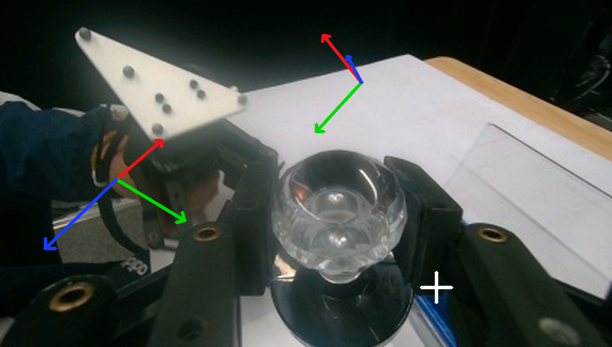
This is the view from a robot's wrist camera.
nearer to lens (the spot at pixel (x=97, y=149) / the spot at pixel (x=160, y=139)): the spot at pixel (x=160, y=139)
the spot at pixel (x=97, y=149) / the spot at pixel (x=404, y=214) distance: 25.8 centimeters
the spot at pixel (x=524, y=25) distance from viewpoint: 116.2 centimeters
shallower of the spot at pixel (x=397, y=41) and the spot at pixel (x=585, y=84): the spot at pixel (x=397, y=41)
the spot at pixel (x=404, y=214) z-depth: 8.1 centimeters
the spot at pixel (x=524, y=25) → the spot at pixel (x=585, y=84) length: 64.0 centimeters
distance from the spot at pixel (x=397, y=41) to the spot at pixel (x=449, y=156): 108.5 centimeters
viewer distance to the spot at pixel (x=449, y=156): 37.4 centimeters
